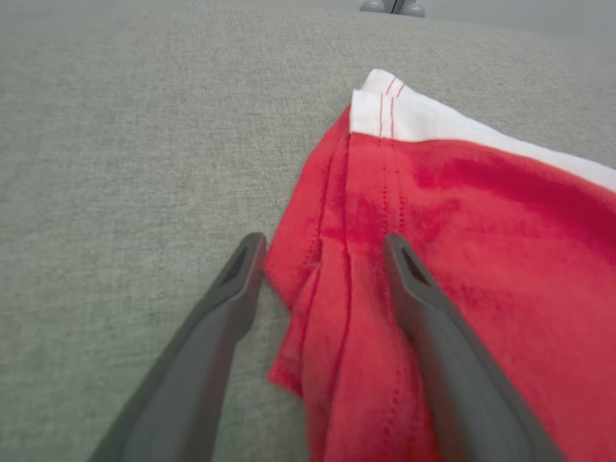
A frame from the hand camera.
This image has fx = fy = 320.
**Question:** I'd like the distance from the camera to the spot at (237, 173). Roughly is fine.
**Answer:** That's 0.12 m.

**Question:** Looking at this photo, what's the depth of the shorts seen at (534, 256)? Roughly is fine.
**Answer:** I'd estimate 0.11 m.

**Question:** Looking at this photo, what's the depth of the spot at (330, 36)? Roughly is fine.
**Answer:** I'd estimate 0.18 m.

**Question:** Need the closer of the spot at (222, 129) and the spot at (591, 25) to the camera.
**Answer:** It looks like the spot at (222, 129) is nearer.

